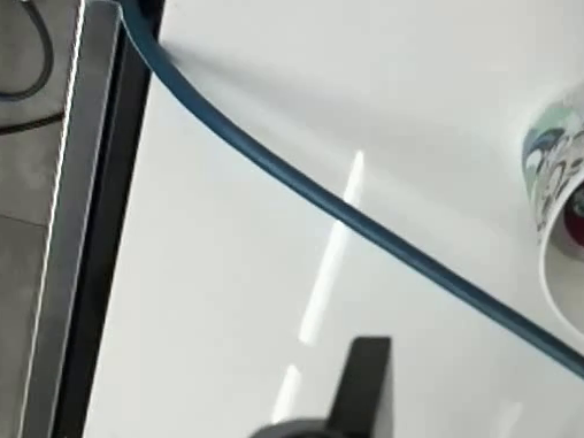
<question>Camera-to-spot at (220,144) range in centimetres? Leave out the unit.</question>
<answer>40.4</answer>
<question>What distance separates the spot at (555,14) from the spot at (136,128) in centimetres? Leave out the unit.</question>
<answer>22.2</answer>
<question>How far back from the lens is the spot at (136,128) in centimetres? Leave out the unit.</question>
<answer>46.6</answer>
